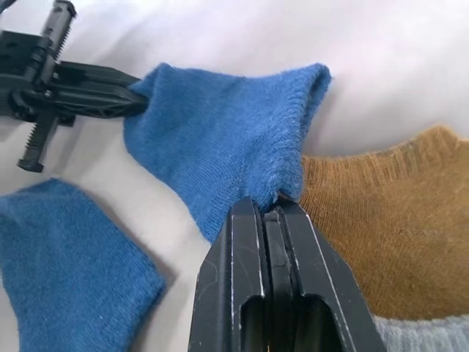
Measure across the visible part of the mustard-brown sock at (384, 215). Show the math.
Actual size ≈ 6.3 cm
Opposite edges: (384, 151), (384, 317)
Size in the image = 317 - 151 = 166 px
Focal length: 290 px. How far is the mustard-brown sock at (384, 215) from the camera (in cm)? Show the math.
Depth = focal length * actual size / size in the image = 290 * 6.3 / 166 = 11.0 cm
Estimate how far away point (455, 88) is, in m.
0.13
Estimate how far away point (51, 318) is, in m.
0.15
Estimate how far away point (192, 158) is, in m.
0.15
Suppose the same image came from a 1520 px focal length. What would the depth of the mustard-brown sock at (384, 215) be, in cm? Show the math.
Depth = focal length * actual size / size in the image = 1520 * 6.3 / 166 = 57.7 cm
